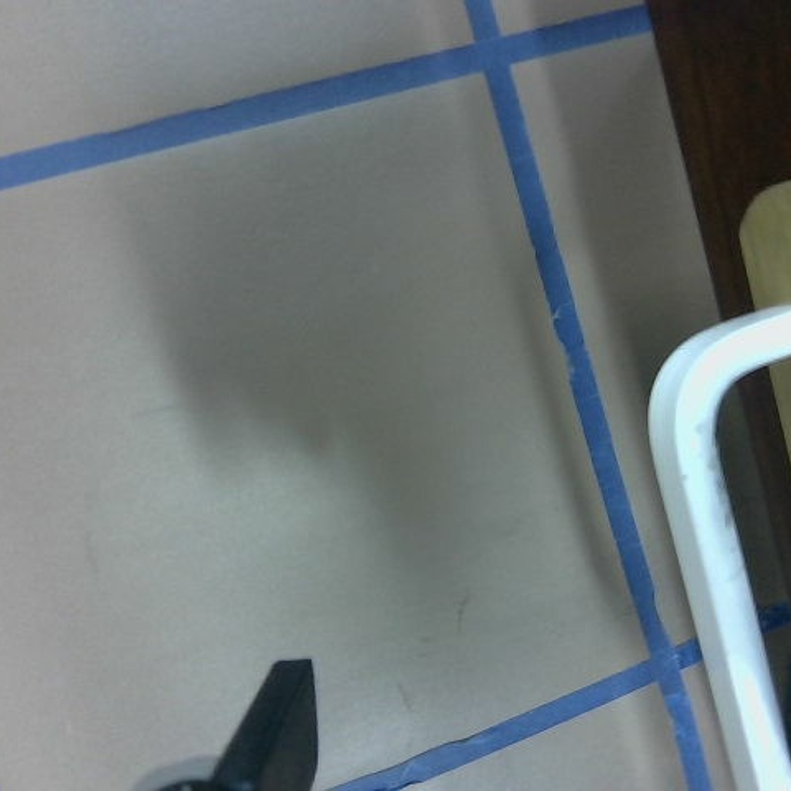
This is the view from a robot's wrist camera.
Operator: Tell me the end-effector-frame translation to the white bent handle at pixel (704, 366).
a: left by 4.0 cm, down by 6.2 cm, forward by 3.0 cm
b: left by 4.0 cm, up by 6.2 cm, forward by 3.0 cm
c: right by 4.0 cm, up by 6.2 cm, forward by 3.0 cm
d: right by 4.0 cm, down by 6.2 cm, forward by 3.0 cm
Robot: c
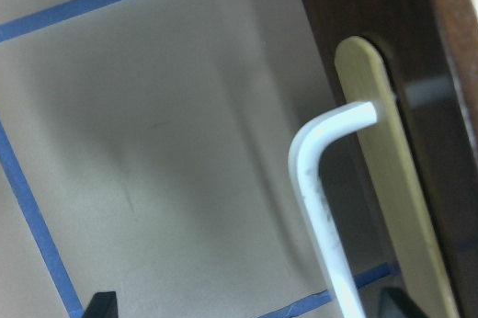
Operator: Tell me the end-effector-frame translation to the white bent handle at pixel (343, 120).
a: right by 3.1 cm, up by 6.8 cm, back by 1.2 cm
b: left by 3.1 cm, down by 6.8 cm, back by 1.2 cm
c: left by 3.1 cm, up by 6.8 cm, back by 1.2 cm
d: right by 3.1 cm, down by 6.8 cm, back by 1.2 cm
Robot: a
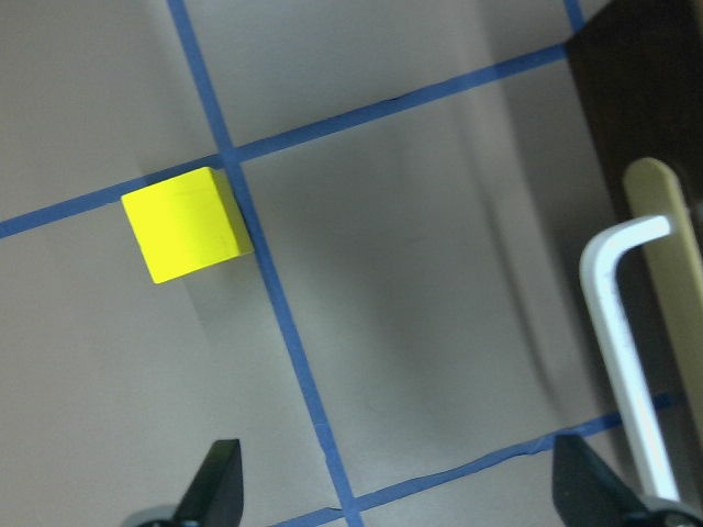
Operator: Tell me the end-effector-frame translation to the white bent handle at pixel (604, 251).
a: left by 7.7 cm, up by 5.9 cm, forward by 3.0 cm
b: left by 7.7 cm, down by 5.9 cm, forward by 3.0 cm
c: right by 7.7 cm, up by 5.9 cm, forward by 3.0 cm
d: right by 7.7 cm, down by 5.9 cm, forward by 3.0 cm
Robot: c
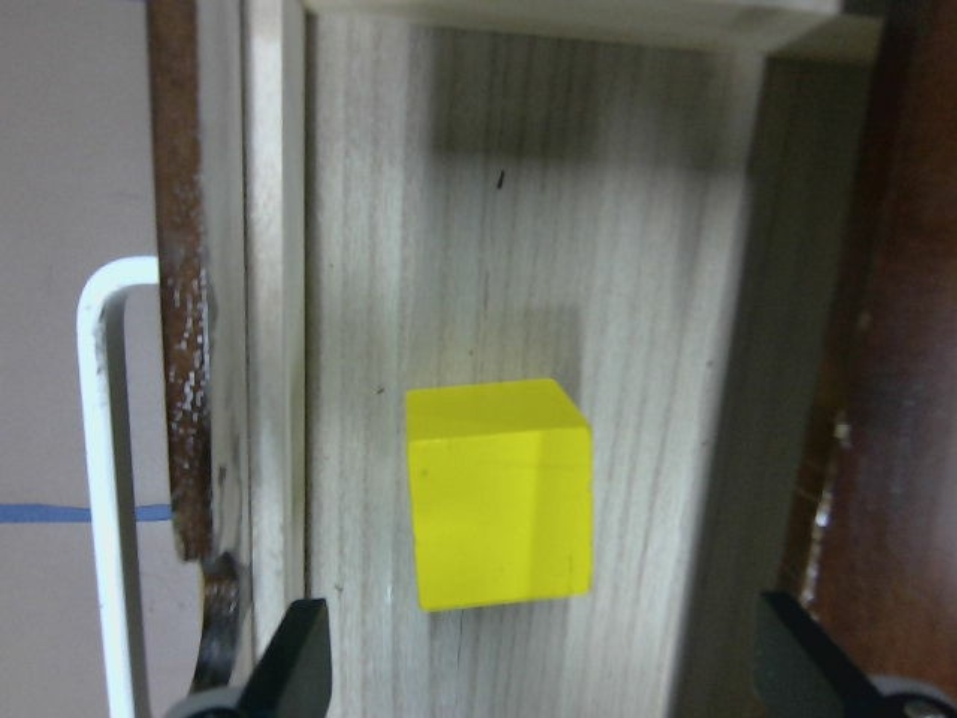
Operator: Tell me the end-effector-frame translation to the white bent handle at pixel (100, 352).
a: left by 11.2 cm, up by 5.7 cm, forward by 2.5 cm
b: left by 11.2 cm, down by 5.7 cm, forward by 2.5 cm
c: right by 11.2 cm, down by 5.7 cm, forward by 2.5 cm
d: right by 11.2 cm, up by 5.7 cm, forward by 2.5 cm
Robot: a
